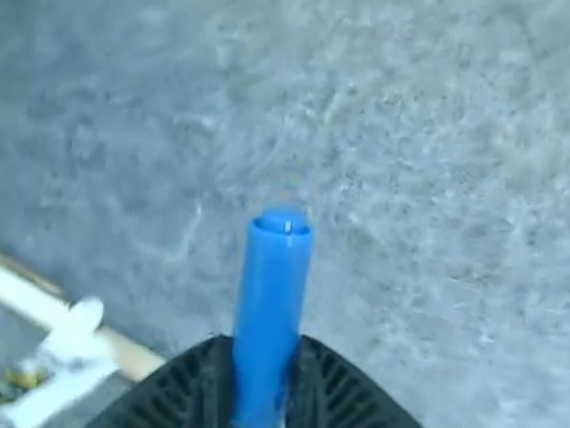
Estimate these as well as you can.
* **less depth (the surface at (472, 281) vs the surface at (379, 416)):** the surface at (379, 416)
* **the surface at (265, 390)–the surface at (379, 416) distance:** 30 millimetres
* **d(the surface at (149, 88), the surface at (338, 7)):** 67 millimetres
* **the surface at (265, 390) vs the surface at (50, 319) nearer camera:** the surface at (265, 390)
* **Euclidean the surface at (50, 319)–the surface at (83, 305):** 12 millimetres
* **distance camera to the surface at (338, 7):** 196 millimetres
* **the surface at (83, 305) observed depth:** 214 millimetres
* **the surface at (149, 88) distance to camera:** 206 millimetres
